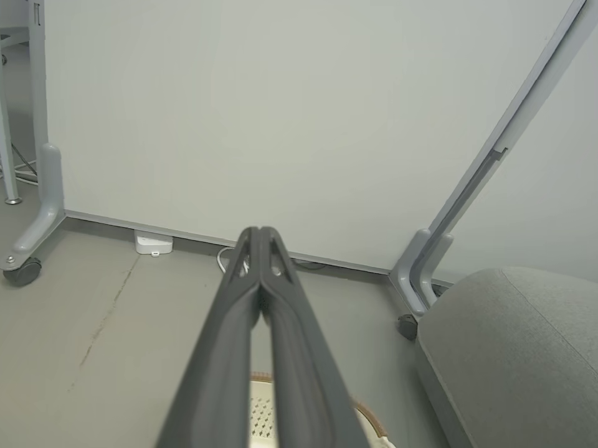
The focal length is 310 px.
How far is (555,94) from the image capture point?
71.9cm

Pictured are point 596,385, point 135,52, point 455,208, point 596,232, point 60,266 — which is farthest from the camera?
point 596,232

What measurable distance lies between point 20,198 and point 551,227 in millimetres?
1552

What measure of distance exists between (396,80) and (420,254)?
508mm

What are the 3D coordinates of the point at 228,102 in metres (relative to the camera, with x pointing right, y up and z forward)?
(-0.145, 0.256, 0.620)

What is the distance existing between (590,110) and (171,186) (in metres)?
1.020

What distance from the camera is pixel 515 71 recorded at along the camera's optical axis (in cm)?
67.7

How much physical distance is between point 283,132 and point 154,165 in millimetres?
306

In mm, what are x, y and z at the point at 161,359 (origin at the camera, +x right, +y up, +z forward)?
(-266, -265, 574)

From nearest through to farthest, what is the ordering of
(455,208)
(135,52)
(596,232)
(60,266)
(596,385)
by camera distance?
(596,385) → (135,52) → (60,266) → (455,208) → (596,232)

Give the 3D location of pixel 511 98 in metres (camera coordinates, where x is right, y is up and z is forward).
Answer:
(0.479, 0.286, 0.711)

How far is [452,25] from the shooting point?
0.606 metres

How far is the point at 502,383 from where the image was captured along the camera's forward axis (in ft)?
1.648

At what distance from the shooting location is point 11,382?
0.443 metres

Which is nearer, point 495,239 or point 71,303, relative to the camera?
point 71,303

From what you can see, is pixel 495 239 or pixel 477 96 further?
pixel 495 239

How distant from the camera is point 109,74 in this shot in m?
0.553

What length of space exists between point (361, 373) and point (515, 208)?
628mm

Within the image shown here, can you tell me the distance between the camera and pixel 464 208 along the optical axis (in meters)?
0.870

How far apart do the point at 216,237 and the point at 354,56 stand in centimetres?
53.7

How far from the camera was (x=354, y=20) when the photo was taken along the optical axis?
0.573 meters

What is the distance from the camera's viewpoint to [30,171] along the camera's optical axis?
2.960 ft
